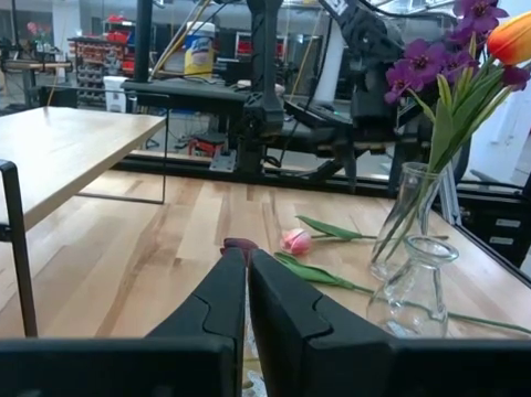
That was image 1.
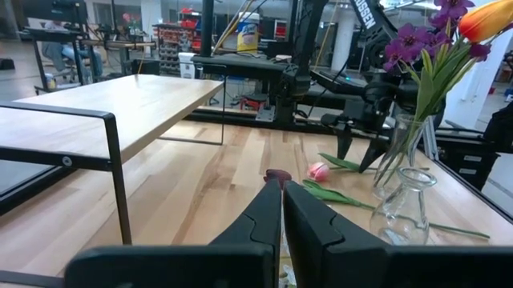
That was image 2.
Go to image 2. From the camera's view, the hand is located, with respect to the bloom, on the left.
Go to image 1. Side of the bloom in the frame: right.
